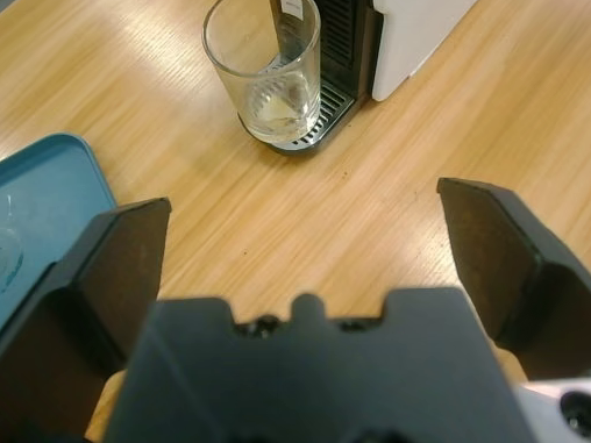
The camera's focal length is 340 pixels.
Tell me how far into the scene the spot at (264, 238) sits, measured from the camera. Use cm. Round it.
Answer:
28 centimetres or so.
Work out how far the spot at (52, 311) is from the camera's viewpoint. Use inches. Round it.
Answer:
It's roughly 3 inches from the lens.
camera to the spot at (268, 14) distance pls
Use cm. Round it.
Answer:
I'd say 25 centimetres.
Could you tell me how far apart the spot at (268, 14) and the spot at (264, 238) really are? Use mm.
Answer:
Roughly 165 millimetres.
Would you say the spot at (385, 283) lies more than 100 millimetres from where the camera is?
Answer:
yes
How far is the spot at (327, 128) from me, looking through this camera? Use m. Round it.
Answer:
About 0.28 metres from the camera.
